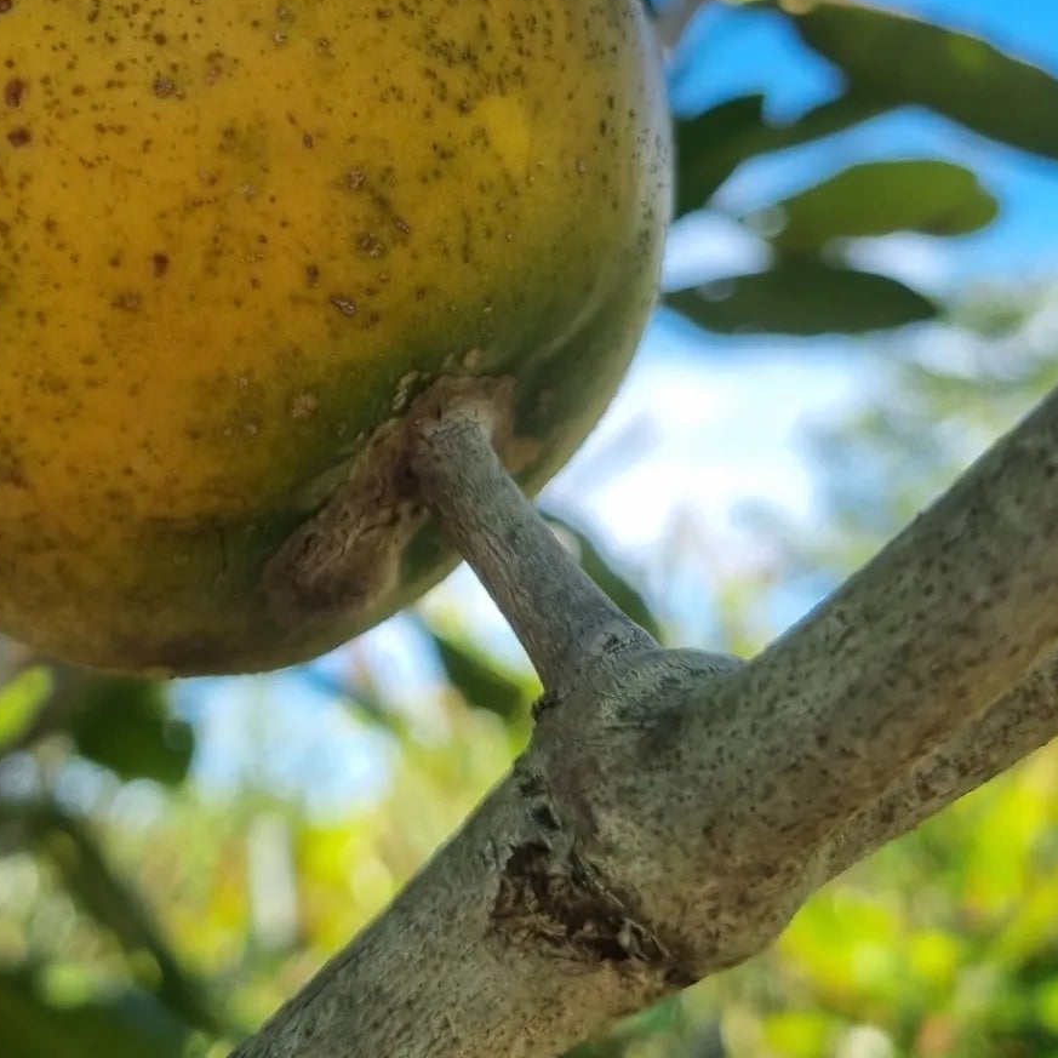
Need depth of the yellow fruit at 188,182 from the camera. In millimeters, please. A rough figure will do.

212 millimeters.

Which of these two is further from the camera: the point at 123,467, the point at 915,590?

The point at 123,467.

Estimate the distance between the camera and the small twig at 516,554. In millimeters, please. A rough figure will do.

199 millimeters.

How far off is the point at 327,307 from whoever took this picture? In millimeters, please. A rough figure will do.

215 millimeters.

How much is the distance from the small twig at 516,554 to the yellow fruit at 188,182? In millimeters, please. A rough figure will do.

42 millimeters.

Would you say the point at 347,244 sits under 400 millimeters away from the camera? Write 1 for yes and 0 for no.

1

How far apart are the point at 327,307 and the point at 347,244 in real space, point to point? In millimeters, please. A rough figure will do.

6 millimeters.

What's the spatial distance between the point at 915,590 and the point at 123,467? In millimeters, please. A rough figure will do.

78 millimeters.

